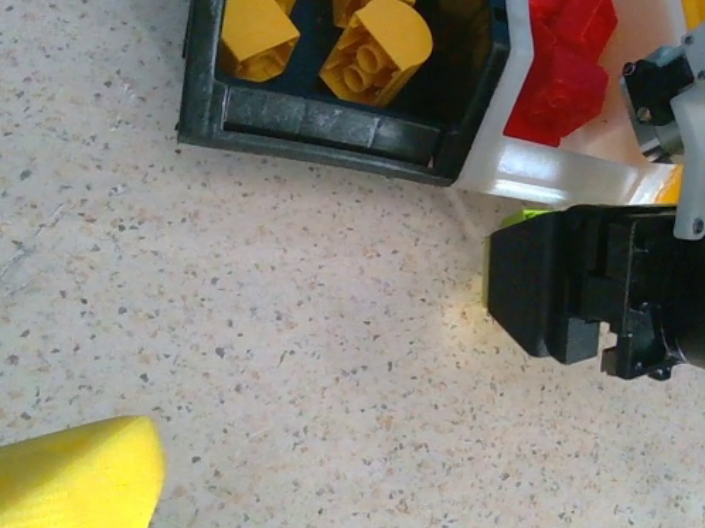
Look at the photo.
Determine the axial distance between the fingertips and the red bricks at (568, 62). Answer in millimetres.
Approximately 206 millimetres
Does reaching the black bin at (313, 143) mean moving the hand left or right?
Left
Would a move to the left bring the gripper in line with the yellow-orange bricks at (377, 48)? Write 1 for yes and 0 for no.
1
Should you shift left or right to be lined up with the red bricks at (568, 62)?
Right
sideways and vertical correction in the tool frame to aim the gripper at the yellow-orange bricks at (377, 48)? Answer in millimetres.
Left: 26 millimetres, up: 40 millimetres
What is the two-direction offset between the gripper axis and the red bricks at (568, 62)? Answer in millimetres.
Right: 63 millimetres, up: 31 millimetres
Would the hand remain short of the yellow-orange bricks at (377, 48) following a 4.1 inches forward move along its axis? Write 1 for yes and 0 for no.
1
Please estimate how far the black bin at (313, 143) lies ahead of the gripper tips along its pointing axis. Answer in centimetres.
Approximately 15.0 centimetres
